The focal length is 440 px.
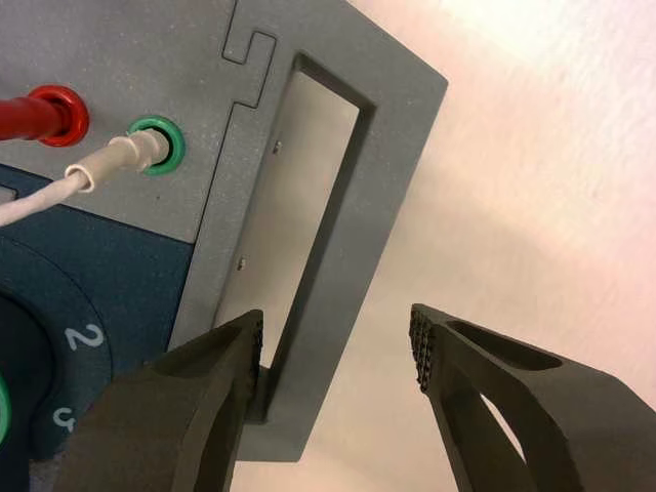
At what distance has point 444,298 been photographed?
0.212 metres

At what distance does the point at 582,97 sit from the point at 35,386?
8.81 inches

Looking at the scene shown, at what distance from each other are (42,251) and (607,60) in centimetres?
21.9

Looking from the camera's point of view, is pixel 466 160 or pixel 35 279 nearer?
pixel 35 279

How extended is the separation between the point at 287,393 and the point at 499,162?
0.136m

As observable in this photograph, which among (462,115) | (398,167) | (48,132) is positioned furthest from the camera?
(462,115)

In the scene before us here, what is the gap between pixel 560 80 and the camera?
186mm

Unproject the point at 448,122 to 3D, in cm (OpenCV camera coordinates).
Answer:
(5.2, -5.3, 18.9)

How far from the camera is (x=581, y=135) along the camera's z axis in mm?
194

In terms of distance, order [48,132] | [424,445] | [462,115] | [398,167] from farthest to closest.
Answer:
1. [424,445]
2. [462,115]
3. [398,167]
4. [48,132]

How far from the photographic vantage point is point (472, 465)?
0.094 m

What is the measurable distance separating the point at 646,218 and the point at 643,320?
2.08 inches

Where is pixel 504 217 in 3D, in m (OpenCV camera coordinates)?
(0.081, -0.013, 0.202)

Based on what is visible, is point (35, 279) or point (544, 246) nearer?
point (35, 279)

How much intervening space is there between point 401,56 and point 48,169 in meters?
0.090

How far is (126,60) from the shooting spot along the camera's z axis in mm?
97

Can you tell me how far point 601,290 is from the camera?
21.5 cm

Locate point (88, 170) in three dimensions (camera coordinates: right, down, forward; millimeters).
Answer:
(-45, -14, 80)

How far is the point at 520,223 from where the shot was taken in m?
0.204

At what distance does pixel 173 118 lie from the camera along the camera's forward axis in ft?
0.330

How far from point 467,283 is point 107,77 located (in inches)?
6.79

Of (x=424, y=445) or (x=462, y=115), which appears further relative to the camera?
(x=424, y=445)

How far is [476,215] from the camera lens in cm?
20.1
